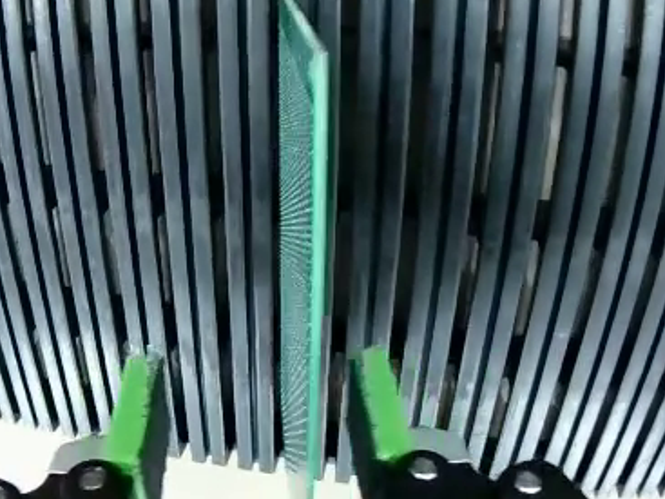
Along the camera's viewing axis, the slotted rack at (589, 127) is fifteen centimetres out.
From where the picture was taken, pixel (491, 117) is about fifteen centimetres away.
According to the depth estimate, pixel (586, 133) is fifteen centimetres from the camera.
